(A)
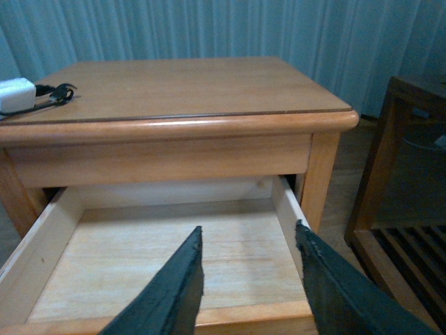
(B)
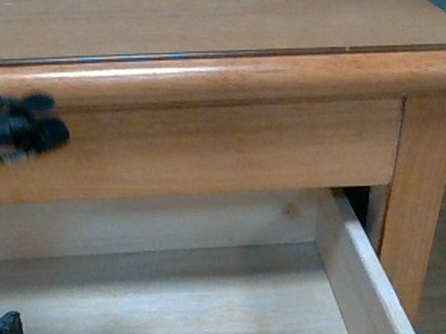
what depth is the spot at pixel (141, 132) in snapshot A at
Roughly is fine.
About 32 cm.

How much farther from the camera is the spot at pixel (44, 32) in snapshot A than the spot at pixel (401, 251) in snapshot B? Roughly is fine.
73 cm.

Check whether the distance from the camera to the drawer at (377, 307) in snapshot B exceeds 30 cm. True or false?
True.

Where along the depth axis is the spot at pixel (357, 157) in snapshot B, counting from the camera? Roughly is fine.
About 37 cm.

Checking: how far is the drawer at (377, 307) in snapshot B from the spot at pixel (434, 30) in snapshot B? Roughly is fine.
About 17 cm.

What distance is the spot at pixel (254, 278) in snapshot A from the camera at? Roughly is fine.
About 36 cm.

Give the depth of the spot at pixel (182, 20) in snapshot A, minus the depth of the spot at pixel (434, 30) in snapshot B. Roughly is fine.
84 cm.

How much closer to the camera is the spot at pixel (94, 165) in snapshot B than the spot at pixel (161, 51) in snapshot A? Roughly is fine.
91 cm.

